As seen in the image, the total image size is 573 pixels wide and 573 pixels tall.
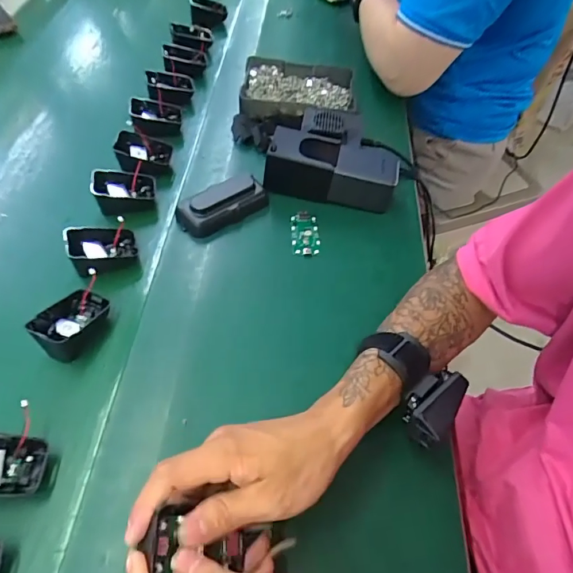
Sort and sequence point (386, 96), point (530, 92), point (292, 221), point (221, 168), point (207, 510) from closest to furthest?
point (207, 510) < point (292, 221) < point (221, 168) < point (386, 96) < point (530, 92)

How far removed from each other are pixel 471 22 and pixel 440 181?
28.1 centimetres

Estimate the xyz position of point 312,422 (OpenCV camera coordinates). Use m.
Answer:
(0.018, 0.097, 0.311)

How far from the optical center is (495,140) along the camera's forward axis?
0.802 metres

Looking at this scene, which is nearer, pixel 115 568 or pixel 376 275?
pixel 115 568

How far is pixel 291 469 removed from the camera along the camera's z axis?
0.286 m

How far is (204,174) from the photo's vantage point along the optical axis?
0.566 meters

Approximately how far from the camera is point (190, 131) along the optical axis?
25.09 inches

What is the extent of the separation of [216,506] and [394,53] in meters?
0.725

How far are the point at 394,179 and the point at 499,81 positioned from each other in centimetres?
41.7

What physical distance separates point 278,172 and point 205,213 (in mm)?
103

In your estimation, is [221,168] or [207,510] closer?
[207,510]

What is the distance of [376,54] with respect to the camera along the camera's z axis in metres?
0.698

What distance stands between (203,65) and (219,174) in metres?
0.264

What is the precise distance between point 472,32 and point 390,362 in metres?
0.534

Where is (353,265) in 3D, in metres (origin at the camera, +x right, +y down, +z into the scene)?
(0.077, -0.024, 0.507)

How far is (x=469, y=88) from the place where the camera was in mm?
751

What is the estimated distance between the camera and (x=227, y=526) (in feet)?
0.896

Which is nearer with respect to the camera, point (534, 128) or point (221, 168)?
point (221, 168)

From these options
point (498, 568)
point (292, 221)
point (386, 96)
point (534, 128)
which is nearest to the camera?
point (498, 568)

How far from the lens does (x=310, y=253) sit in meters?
0.498

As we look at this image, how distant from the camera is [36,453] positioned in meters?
0.353

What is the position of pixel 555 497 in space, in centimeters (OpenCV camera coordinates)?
(23.6, 18.5, 38.5)
